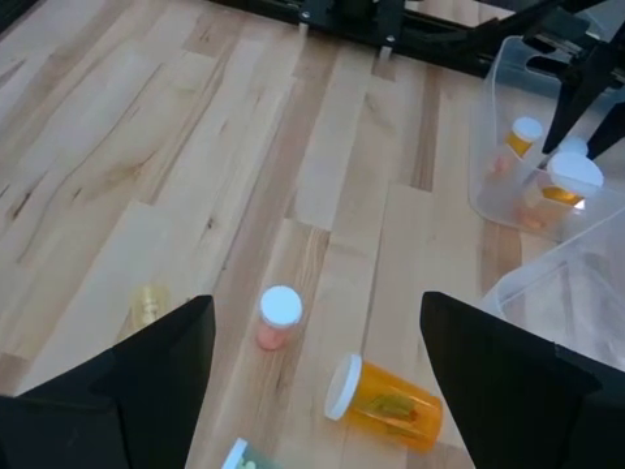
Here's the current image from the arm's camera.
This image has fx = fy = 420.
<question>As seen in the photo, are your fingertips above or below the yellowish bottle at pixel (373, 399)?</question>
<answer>Above.</answer>
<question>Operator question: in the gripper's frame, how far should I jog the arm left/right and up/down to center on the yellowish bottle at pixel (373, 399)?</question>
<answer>Right 51 mm, then down 134 mm.</answer>
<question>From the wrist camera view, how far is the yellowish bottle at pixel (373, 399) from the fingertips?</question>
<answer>Roughly 190 mm.</answer>
